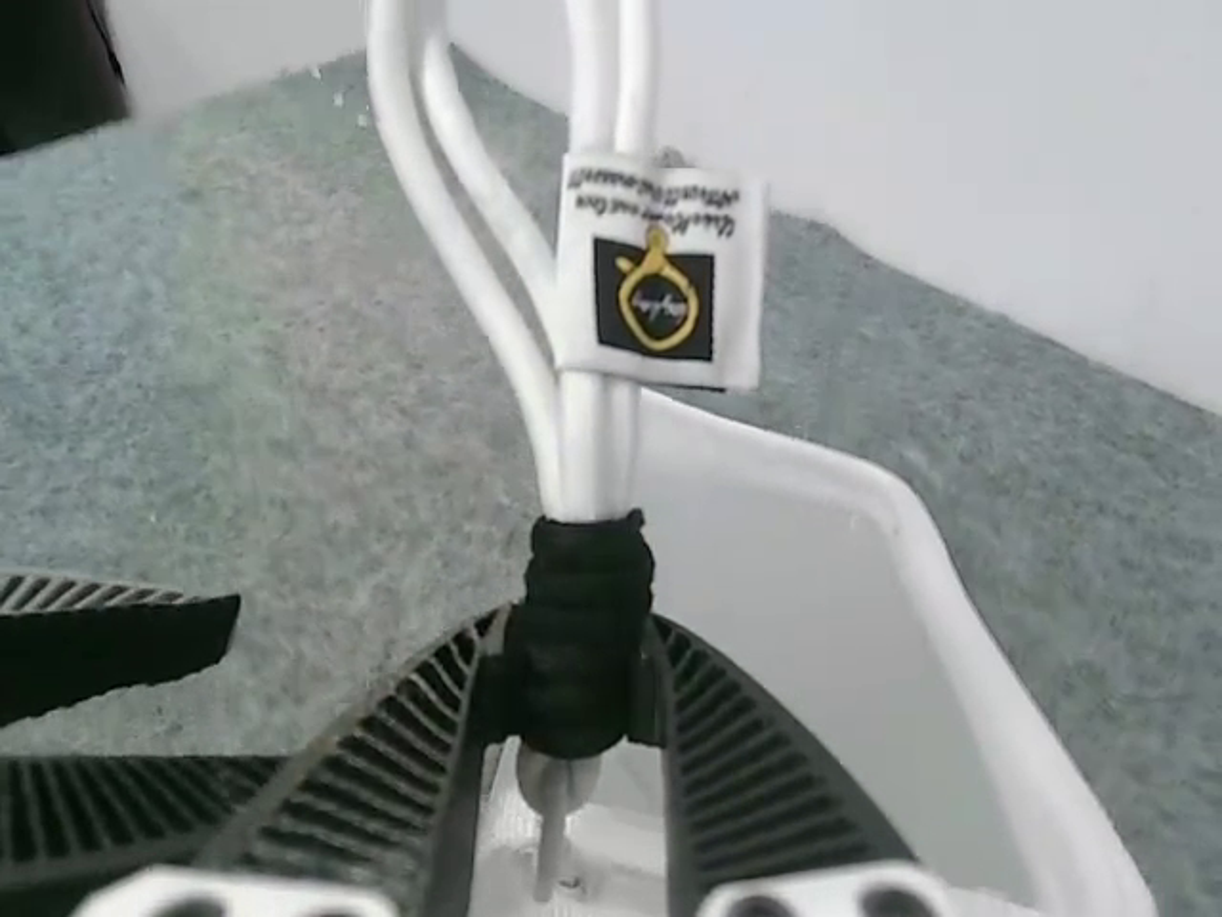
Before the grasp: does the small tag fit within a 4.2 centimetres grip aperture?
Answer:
yes
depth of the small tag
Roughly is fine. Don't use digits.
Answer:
eleven centimetres
